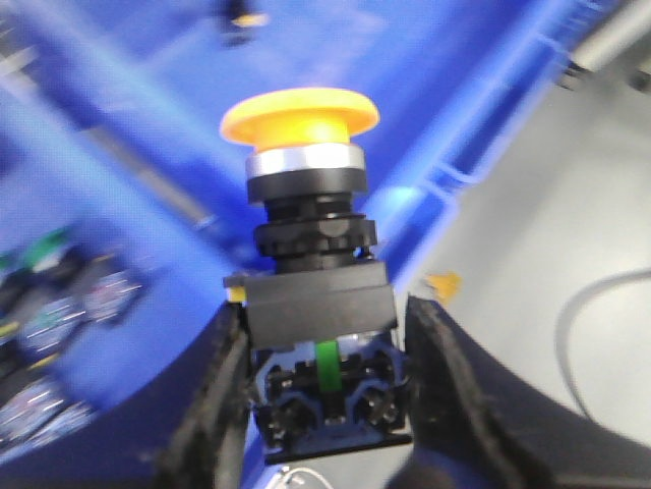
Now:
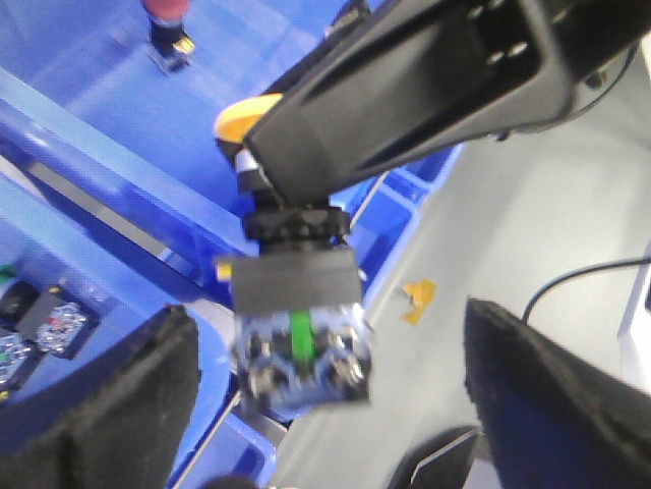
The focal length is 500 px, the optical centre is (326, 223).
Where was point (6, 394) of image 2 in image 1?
[52, 359]
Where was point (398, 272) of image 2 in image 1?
[425, 265]
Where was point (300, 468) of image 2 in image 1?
hidden
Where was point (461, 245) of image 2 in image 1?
[492, 243]
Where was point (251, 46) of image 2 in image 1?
[313, 25]
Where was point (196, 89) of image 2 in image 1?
[255, 65]
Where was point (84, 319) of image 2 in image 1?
[133, 289]
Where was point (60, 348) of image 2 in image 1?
[108, 316]
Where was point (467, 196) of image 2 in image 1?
[504, 194]
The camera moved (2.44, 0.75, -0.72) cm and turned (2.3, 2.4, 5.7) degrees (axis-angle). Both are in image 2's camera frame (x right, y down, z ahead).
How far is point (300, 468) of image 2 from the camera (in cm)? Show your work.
Same point in image 1: hidden, so can't triangulate
Depth by eye ≈ 106.0 cm
